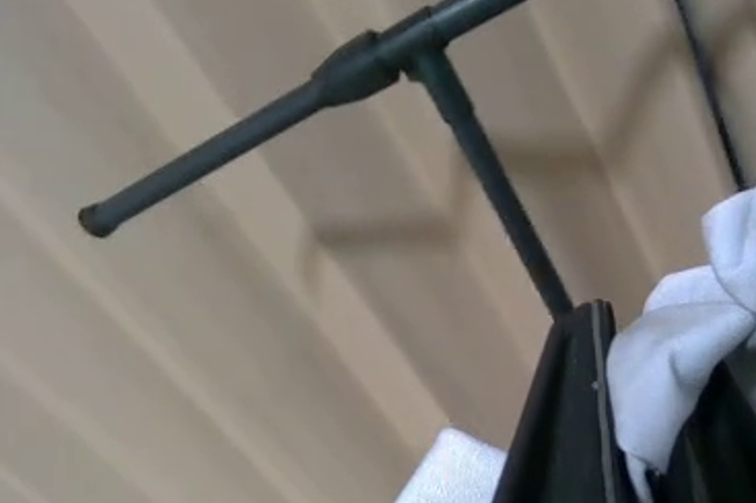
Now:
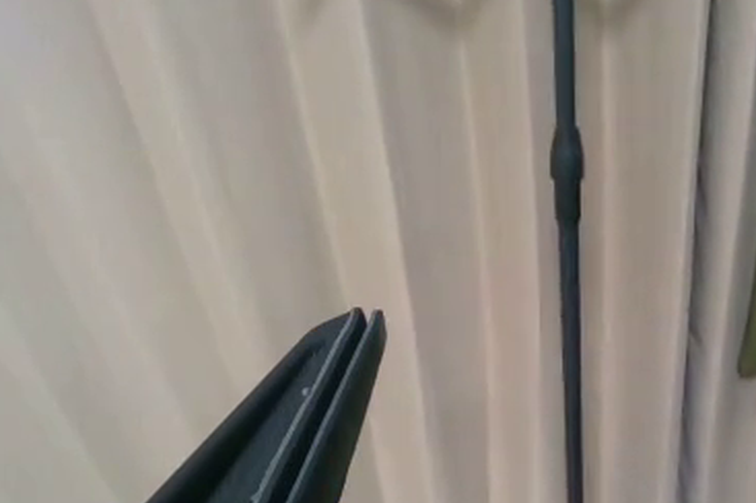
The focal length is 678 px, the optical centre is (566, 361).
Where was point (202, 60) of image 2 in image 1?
[240, 358]
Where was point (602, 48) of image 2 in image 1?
[614, 192]
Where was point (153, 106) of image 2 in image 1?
[218, 408]
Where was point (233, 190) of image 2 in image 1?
[314, 454]
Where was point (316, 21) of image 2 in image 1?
[319, 288]
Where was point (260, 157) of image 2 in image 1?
[326, 414]
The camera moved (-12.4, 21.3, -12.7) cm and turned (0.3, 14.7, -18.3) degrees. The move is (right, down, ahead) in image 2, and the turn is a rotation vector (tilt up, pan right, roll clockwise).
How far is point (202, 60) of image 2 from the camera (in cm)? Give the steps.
Same point in image 1: (240, 358)
Lens distortion: small
Without the rotation = (240, 358) rotated by (-0.3, -14.7, 18.3) degrees = (15, 210)
Shift in x = 15 - 202 = -187 px
Pixels from centre = 15 - 566 = -551 px
Depth = (focal length · move right - pixels from centre · move ahead) / shift = (678 · (-12.4) - (-551) · (-12.7)) / (-187) = (-8407.2 - 6997.7) / (-187) = -15404.9 / (-187) = 82.4 cm
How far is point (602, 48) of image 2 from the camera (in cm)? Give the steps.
Same point in image 1: (614, 192)
Lens distortion: small
Without the rotation = (614, 192) rotated by (-0.3, -14.7, 18.3) degrees = (492, 191)
Shift in y = 191 - 48 = 143 px
Pixels from centre = 191 - 361 = -170 px
Depth = (focal length · move down - pixels from centre · move ahead) / shift = (678 · 21.3 - (-170) · (-12.7)) / 143 = (14441.4 - 2159) / 143 = 12282.4 / 143 = 85.9 cm
